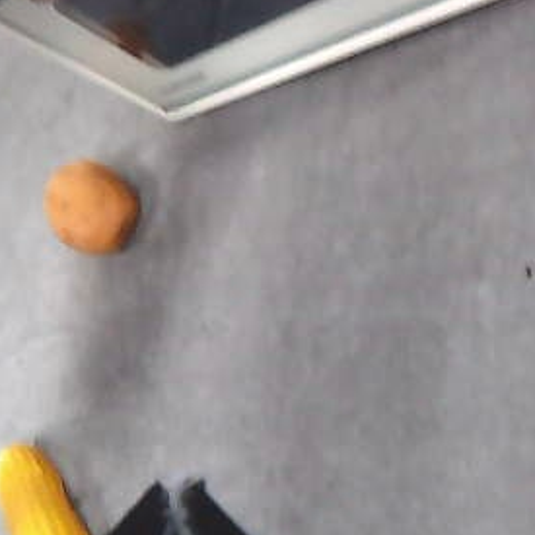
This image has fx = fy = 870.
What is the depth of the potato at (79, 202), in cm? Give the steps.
Physical size ≈ 7.2 cm
Endpoints: (48, 186), (133, 229)
Size in pixels = √((133 - 48)² + (229 - 186)²) = 95 px
Depth = focal length · physical size / size in pixels = 870 · 7.2 / 95 = 65.9 cm
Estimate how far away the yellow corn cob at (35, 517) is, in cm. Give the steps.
Physical size ≈ 4.4 cm
Endpoints: (9, 526), (71, 505)
Size in pixels = √((71 - 9)² + (526 - 505)²) = 65 px
Depth = focal length · physical size / size in pixels = 870 · 4.4 / 65 = 58.9 cm
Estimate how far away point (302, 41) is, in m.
0.501
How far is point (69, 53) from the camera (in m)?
0.542
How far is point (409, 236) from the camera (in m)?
0.459
